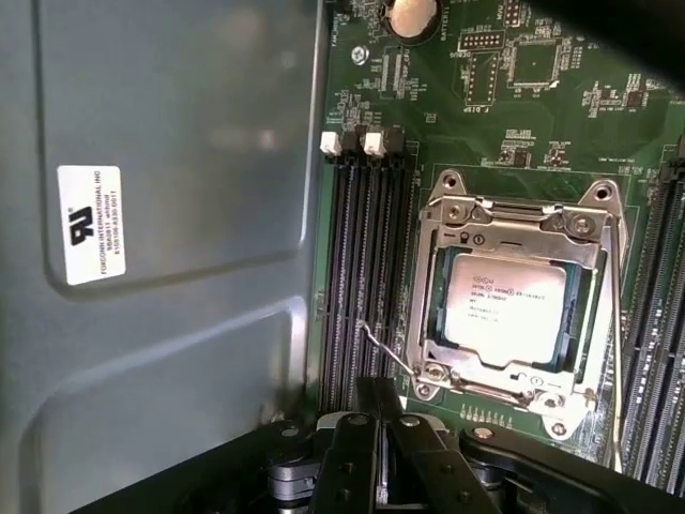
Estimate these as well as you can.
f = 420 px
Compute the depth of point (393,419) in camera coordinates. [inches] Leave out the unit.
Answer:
4.7
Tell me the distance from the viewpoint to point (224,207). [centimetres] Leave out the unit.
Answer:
15.2
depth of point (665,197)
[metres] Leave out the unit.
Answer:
0.143
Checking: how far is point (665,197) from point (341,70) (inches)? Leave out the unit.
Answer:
5.4
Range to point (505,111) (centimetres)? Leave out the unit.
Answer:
16.3
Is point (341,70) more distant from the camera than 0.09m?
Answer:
Yes
